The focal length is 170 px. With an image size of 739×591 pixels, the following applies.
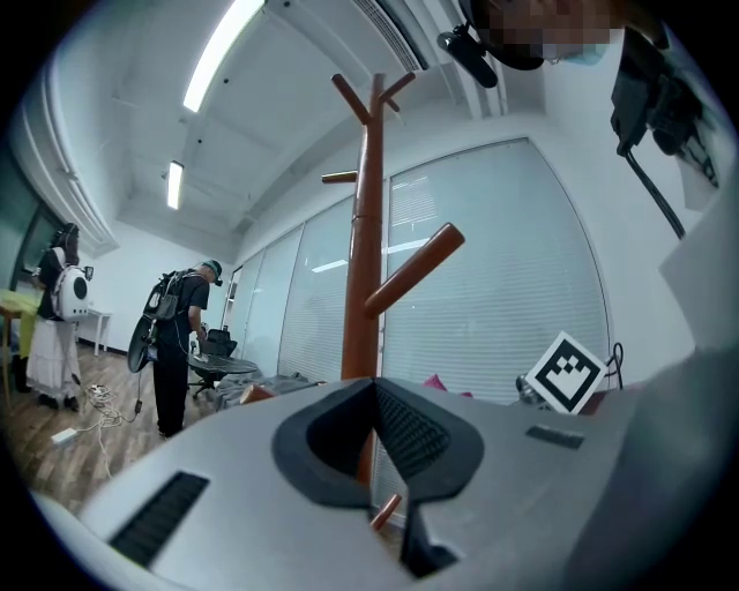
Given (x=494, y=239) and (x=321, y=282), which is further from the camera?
(x=321, y=282)

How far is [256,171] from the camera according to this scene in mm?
1889

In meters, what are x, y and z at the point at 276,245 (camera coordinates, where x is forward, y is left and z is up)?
(2.025, 1.199, 0.680)

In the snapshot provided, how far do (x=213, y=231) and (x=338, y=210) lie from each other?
3.295 metres

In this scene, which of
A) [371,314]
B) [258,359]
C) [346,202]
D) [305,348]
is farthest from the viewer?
[258,359]

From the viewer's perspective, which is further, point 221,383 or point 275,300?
point 275,300

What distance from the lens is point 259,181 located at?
6.812ft

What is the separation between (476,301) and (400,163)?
114.5 centimetres

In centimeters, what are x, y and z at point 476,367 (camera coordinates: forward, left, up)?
(62.9, -44.3, -29.0)

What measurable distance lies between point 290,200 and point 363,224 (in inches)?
104.06

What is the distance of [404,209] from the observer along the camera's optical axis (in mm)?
1016

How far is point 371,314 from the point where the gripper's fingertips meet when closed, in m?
0.050

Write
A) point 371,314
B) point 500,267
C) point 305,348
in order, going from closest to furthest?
1. point 371,314
2. point 500,267
3. point 305,348

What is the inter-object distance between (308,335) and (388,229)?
92.8 centimetres

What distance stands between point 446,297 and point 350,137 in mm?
2105

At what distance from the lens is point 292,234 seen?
71.62 inches

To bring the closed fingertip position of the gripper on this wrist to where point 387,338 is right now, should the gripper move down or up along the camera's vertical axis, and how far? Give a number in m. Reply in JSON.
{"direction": "down", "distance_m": 0.159}

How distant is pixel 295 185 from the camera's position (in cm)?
223.4

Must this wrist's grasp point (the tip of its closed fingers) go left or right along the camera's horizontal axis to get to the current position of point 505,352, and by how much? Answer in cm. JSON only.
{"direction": "right", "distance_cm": 53.7}

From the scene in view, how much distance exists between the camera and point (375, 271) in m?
0.146

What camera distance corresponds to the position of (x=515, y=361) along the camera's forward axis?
1.792 ft

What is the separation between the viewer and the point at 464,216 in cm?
79.6

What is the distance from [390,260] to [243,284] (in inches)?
105.01

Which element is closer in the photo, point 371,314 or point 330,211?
point 371,314

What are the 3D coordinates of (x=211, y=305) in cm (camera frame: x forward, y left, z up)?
(273.7, 312.4, -14.3)

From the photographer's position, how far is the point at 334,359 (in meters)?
1.043

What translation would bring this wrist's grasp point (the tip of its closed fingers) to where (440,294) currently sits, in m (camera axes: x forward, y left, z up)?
(0.679, -0.327, 0.068)
